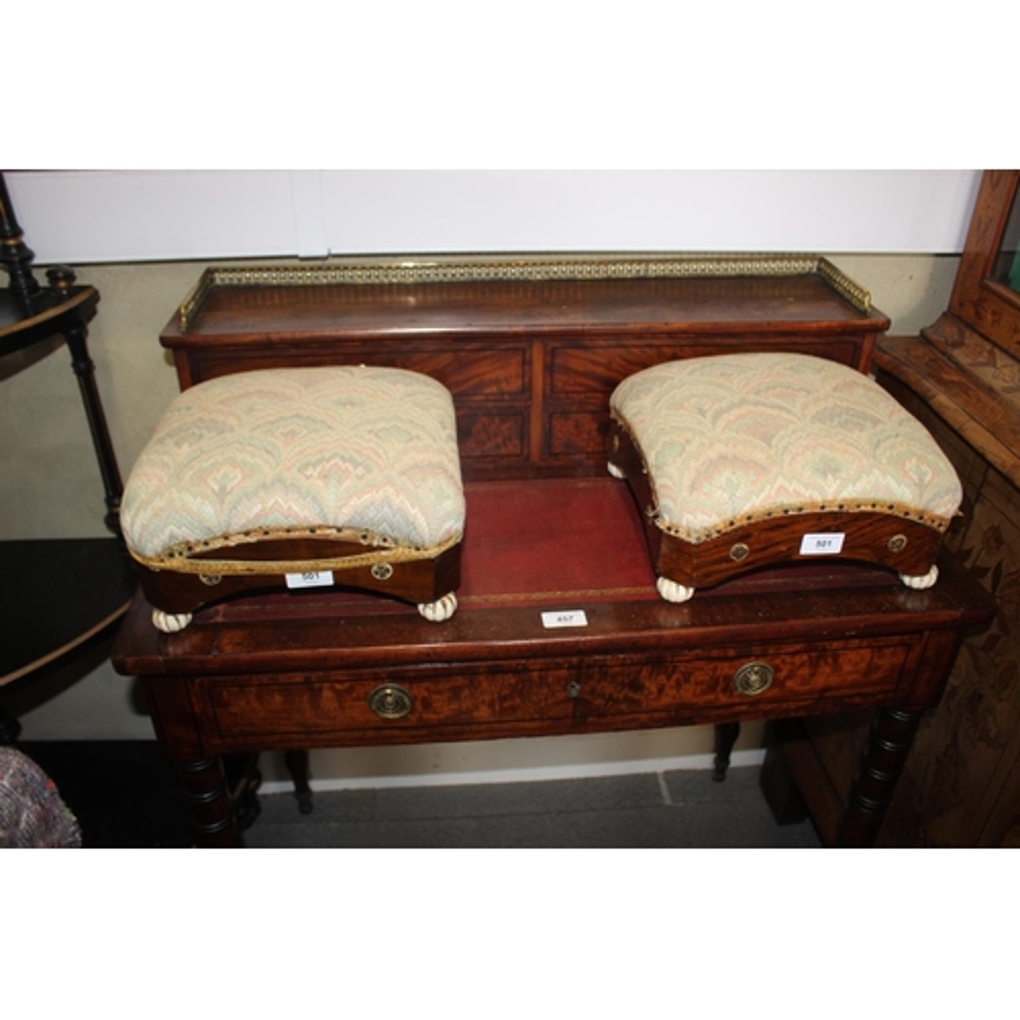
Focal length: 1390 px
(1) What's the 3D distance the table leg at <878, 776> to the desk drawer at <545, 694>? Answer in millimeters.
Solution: ~425 millimeters
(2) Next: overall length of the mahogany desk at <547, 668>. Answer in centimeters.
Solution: ~92.9 centimeters
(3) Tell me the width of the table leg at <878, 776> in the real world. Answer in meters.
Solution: ~0.045 meters
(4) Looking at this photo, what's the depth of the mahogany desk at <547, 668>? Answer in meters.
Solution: ~1.474 meters
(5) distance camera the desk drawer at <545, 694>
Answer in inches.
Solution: ~58.7 inches
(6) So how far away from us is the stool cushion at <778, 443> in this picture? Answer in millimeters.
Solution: ~1432 millimeters
